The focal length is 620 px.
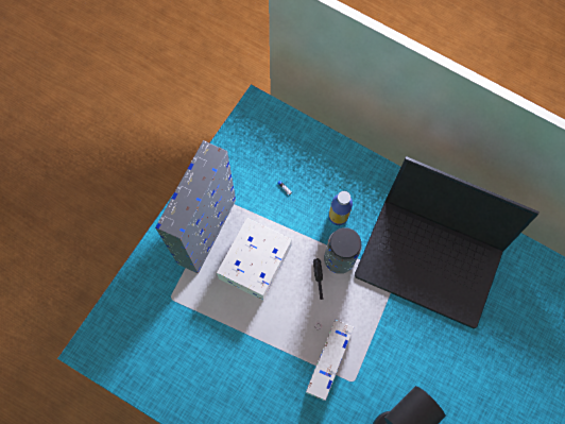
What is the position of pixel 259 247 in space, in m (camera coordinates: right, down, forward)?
(-0.053, 0.083, 1.466)

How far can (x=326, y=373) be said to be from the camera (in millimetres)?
1400

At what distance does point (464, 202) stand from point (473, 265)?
0.180 metres

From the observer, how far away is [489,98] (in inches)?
53.60

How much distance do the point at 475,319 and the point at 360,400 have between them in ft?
1.110

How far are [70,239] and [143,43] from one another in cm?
82.2

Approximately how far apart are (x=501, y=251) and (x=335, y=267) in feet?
1.410

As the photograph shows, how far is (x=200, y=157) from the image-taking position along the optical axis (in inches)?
50.57

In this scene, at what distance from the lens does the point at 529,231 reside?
176.9cm

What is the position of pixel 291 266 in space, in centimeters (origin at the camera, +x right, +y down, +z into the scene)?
(2.3, 13.3, 152.0)

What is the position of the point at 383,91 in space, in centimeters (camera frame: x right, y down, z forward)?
(25.8, -30.5, 157.3)

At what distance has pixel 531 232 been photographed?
1.767 m

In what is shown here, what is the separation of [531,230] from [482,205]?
1.425 feet

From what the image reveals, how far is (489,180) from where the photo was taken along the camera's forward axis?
165.4 cm

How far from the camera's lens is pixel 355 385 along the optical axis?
56.30 inches

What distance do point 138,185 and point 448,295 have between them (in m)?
1.241

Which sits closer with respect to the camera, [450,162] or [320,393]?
[320,393]

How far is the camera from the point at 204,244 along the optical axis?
1445 mm

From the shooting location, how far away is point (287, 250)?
1485mm
